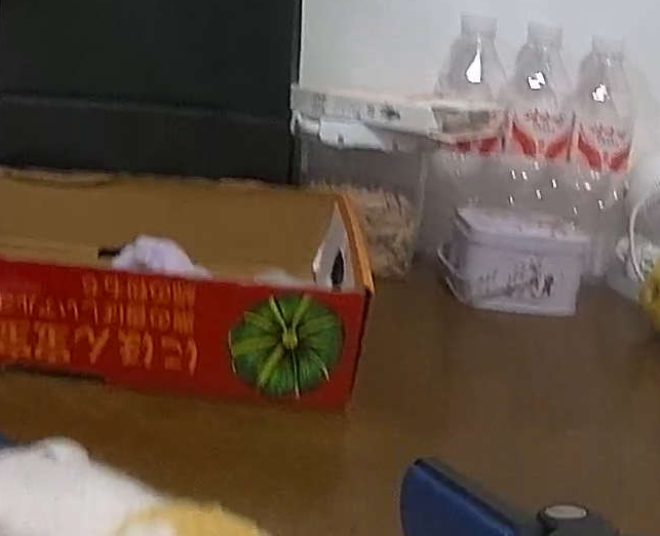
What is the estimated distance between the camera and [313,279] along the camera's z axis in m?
0.605

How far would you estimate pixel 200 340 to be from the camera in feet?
1.270

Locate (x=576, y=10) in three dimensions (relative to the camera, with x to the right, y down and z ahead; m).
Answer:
(0.238, -0.233, 0.657)

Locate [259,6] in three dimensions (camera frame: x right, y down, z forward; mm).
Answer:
(-48, -197, 554)

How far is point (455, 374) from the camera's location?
0.475m

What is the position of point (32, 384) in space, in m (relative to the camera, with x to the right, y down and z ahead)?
(-0.159, 0.064, 0.386)

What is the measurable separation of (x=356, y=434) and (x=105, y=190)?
31.1 centimetres

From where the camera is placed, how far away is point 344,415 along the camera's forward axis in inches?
15.93

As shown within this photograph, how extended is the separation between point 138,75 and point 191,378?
0.954 feet

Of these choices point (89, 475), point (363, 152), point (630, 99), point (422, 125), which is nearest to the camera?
point (89, 475)

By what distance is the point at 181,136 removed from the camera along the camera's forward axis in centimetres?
59.0

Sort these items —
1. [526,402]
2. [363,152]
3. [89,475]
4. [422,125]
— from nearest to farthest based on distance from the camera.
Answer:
[89,475], [526,402], [422,125], [363,152]

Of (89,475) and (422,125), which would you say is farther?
(422,125)

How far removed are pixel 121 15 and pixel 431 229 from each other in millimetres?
315

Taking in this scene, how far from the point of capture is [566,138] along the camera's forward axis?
0.646 m

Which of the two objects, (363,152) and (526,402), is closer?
(526,402)

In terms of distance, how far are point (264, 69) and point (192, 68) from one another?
5.7 cm

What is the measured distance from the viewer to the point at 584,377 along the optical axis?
489mm

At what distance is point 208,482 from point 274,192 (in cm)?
30.3

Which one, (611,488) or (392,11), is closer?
(611,488)

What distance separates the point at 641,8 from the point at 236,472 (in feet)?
1.877

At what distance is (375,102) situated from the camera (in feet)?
1.871

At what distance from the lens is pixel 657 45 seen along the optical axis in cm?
66.2
